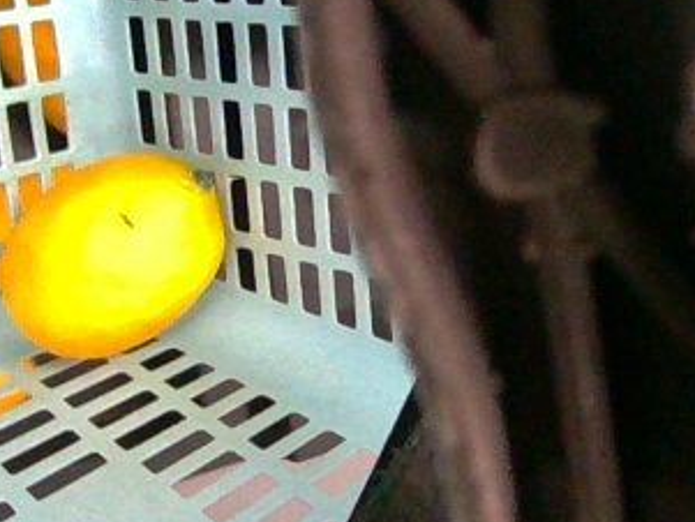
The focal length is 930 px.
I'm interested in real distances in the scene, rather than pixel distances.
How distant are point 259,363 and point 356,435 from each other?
0.161 feet

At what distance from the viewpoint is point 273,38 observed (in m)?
0.282

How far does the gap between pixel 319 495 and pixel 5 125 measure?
161 mm

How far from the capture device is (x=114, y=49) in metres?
0.327

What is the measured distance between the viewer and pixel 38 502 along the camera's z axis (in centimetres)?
27.1

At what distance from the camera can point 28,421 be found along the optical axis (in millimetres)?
304

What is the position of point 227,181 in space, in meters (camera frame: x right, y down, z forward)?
(-0.042, -0.028, 0.324)

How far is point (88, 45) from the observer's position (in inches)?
12.75

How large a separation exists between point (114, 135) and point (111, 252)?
5.3 centimetres

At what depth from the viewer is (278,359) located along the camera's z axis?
31.8cm

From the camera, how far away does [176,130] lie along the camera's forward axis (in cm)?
33.1

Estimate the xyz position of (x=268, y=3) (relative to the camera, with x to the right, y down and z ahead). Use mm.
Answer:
(-24, -79, 277)

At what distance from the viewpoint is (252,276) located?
33.4 cm

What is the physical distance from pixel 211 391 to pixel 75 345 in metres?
0.048
